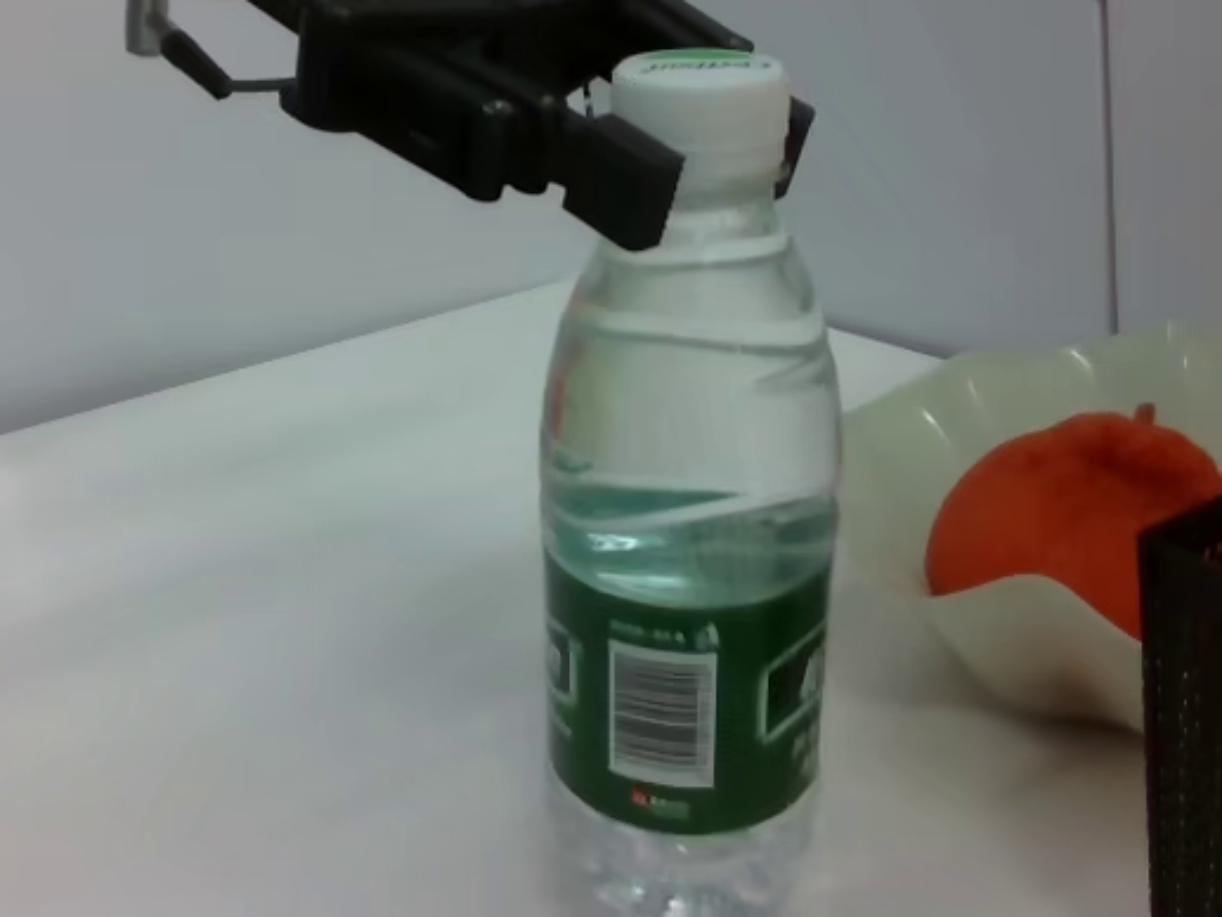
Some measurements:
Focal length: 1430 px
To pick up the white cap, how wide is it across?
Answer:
3.4 cm
